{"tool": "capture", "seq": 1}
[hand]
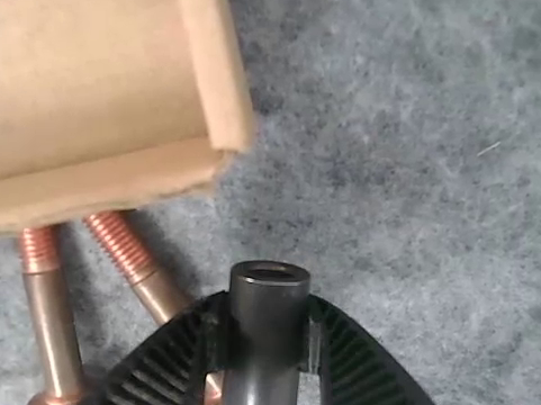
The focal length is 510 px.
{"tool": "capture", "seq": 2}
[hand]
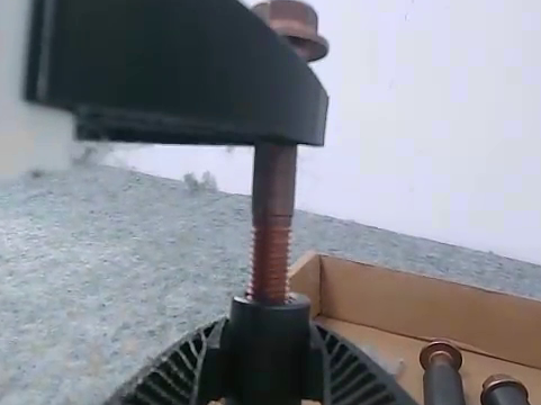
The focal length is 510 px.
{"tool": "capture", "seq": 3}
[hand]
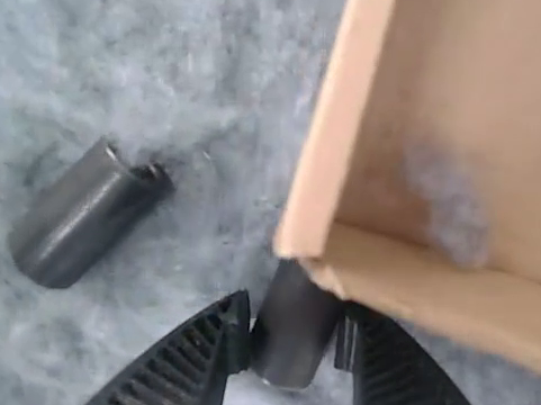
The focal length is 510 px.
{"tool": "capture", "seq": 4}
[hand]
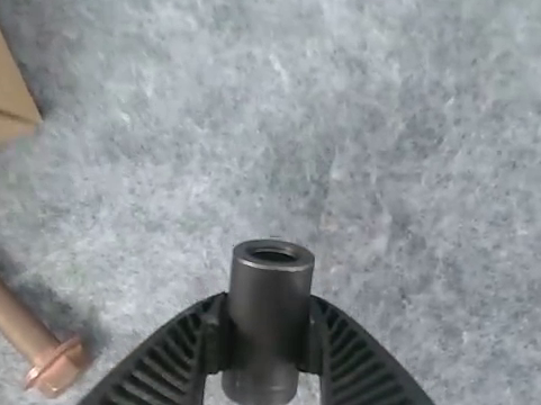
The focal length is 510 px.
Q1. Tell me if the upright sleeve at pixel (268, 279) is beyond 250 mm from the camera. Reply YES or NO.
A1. NO

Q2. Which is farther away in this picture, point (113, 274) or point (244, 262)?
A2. point (113, 274)

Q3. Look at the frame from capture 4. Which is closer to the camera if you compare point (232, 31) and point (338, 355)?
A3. point (338, 355)

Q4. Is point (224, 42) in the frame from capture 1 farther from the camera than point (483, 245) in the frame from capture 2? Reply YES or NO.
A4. NO

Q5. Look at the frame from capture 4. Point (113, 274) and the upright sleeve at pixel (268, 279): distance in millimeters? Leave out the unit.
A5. 64

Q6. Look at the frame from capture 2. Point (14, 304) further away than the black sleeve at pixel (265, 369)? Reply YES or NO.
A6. YES

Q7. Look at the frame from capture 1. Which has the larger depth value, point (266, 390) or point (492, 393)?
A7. point (492, 393)

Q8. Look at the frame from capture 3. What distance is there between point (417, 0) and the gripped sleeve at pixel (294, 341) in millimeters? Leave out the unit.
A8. 85

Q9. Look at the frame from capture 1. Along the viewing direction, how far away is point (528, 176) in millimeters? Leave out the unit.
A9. 124

